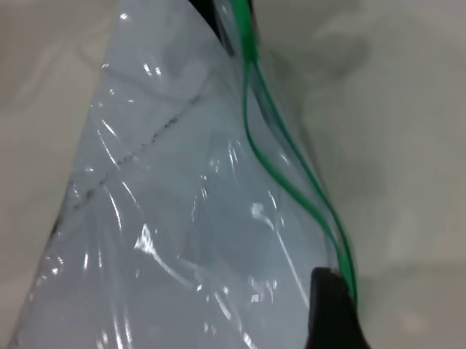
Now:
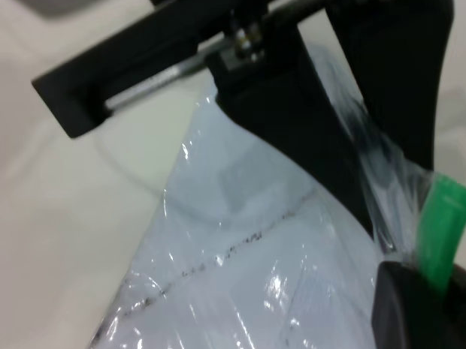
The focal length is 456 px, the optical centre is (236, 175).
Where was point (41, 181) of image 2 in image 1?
[58, 139]
